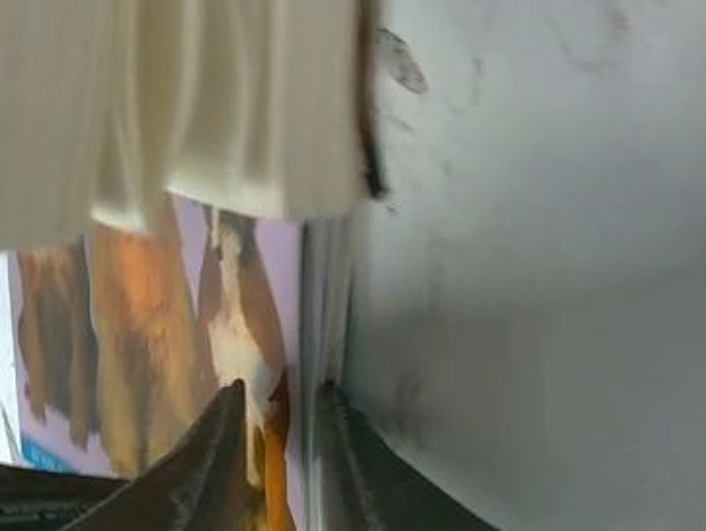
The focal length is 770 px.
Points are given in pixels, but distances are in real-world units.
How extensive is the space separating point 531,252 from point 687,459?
36 millimetres

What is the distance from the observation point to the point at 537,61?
4.44 inches

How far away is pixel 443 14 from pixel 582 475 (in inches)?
2.93

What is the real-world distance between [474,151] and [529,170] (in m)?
0.010

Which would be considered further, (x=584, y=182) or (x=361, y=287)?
(x=361, y=287)

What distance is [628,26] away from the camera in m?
0.103

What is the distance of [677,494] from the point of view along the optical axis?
0.108 meters

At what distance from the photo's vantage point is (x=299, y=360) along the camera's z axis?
152 mm

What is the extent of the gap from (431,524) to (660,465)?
4.3cm

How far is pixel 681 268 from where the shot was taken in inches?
4.06

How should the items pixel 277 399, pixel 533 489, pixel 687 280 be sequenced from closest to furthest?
pixel 687 280, pixel 533 489, pixel 277 399

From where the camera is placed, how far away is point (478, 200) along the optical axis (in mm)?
123

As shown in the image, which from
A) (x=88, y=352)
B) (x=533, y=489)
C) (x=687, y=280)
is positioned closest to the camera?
(x=687, y=280)

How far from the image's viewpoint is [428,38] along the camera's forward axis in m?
0.125

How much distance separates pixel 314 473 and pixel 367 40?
0.278 ft

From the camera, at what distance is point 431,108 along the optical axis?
0.127 meters

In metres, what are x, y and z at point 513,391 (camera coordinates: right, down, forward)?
(0.026, 0.020, 0.124)

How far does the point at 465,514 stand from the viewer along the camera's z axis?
8.6 centimetres

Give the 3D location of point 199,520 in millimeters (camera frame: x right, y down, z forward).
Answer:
(-17, 29, 84)

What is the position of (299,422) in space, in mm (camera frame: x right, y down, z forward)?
(-11, 32, 155)

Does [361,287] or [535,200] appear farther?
[361,287]

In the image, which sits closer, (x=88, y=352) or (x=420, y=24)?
(x=420, y=24)
